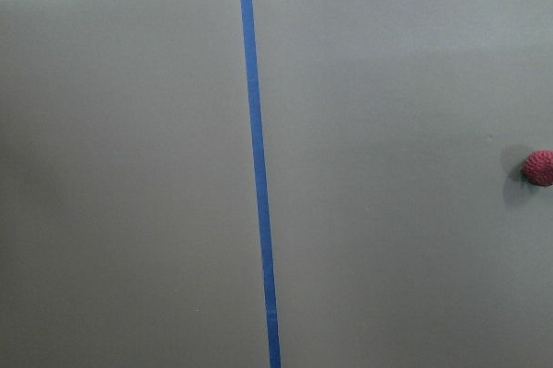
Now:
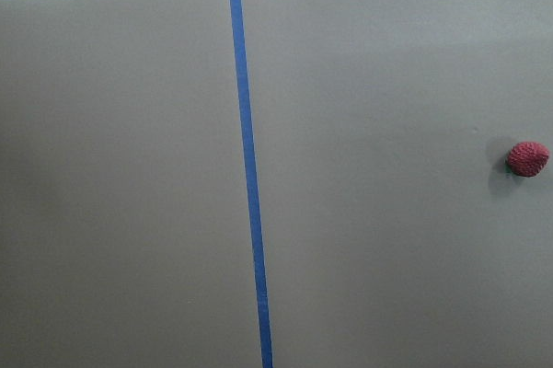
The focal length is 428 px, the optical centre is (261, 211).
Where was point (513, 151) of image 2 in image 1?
[529, 160]
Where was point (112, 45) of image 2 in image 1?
[120, 47]
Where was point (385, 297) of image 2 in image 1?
[396, 307]
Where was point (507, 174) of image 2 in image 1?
[522, 183]
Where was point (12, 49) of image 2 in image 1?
[17, 50]
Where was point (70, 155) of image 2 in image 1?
[76, 159]
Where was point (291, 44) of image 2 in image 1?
[303, 48]
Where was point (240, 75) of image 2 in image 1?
[251, 79]
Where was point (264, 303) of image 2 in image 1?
[273, 312]
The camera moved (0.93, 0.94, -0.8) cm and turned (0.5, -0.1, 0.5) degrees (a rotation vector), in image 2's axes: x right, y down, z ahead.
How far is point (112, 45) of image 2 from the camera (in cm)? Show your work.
In image 1: (120, 47)
Lens distortion: small
Without the rotation = (120, 47) rotated by (-0.5, 0.1, -0.5) degrees = (120, 53)
Parallax in x = 120 - 112 = 8 px, too small to triangulate
Estimated depth ~ 37.4 cm
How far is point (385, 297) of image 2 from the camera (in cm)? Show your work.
In image 1: (396, 307)
Lens distortion: small
Without the rotation = (396, 307) rotated by (-0.5, 0.1, -0.5) degrees = (398, 310)
Parallax in x = 398 - 385 = 13 px
Pixels from centre = 398 - 261 = 137 px
Depth = (focal length * move right - pixels from centre * move ahead) / parallax = (428 * 0.93 - 137 * (-0.8)) / 13 = (398.04 - (-109.6)) / 13 = 507.64 / 13 = 39.0 cm
